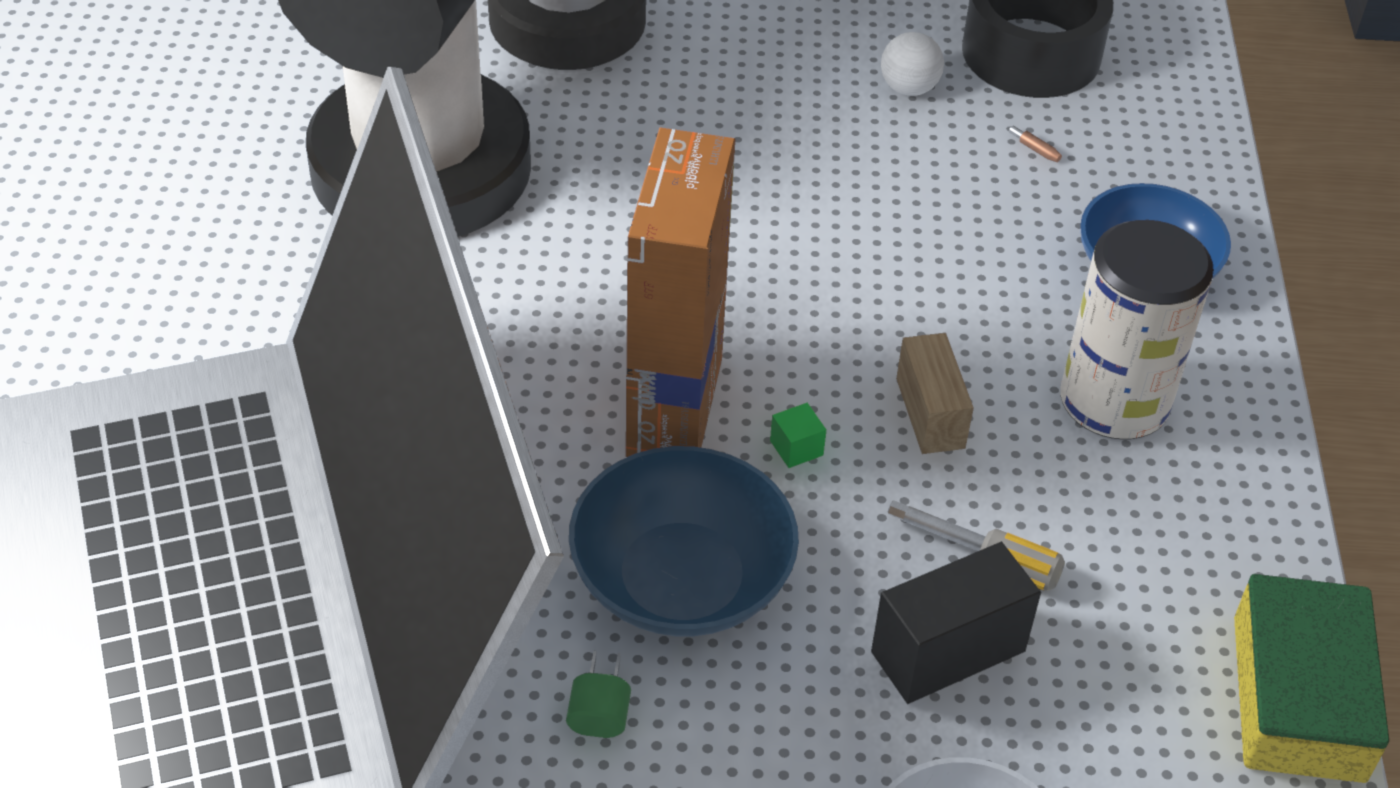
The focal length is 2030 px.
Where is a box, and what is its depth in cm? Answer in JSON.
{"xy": [677, 289], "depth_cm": 106.2}
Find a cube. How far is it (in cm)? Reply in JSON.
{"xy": [798, 435], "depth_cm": 115.7}
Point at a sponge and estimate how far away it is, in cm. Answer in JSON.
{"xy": [1310, 679], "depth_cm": 103.8}
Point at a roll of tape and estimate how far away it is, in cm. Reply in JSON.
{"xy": [1036, 52], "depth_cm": 136.9}
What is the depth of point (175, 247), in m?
1.27
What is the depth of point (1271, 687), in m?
1.03
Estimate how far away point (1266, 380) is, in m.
1.23
